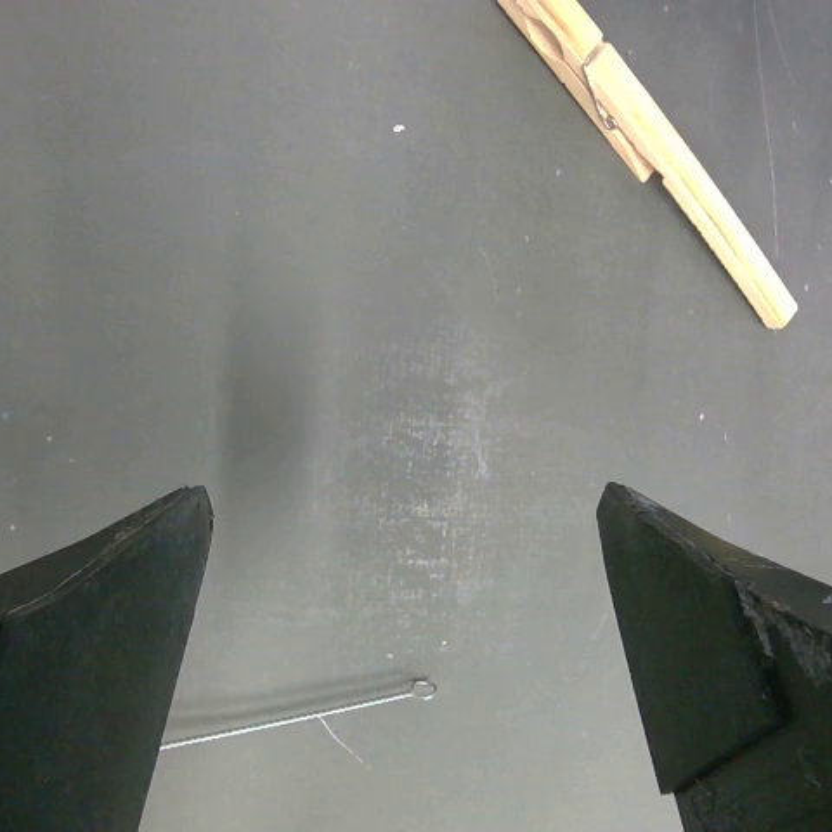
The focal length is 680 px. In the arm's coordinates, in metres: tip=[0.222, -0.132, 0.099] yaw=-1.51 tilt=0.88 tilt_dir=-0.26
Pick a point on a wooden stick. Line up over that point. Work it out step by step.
Wooden stick: pixel (649, 146)
Where the gripper would land: (314, 462)
Offset right in the image: about 0.122 m
Offset up in the image: about 0.114 m
Image right, in the arm's axes = (cos(yaw), sin(yaw)) = (cos(-1.51), sin(-1.51)) = (0.061, -0.998)
Image up, in the arm's axes = (-sin(yaw), cos(yaw)) = (0.998, 0.061)
Move = offset right * image right + offset up * image up = 0.122 * (0.061, -0.998) + 0.114 * (0.998, 0.061) = (0.121, -0.115) m
Goal = tip + move = (0.222, -0.132) + (0.121, -0.115) = (0.343, -0.247) m
Length of the move = sqrt(0.121^2 + (-0.115)^2) = 0.167 m
Already lined up (within 0.02 m)? 0.167 >= 0.02, so no
